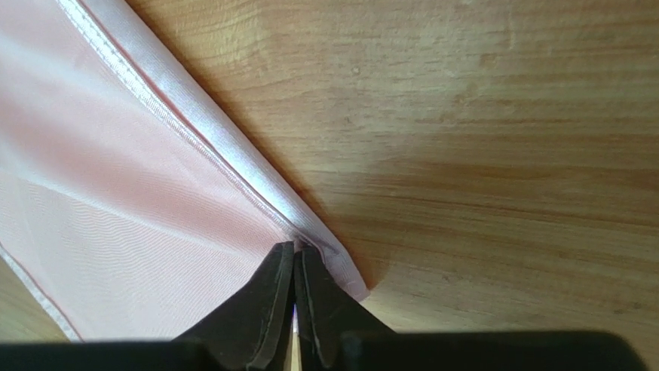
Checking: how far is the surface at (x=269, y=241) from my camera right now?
Measured from the camera, the surface at (x=269, y=241) is 16.3 cm away.
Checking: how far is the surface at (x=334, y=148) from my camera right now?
Measured from the camera, the surface at (x=334, y=148) is 12.9 cm away.
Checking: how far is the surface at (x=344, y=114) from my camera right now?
Measured from the camera, the surface at (x=344, y=114) is 12.3 cm away.
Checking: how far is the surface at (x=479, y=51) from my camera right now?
Measured from the camera, the surface at (x=479, y=51) is 9.9 cm away.
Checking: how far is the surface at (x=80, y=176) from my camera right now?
Measured from the camera, the surface at (x=80, y=176) is 21.8 cm away.
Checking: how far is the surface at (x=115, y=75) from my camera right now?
Measured from the camera, the surface at (x=115, y=75) is 16.6 cm away.
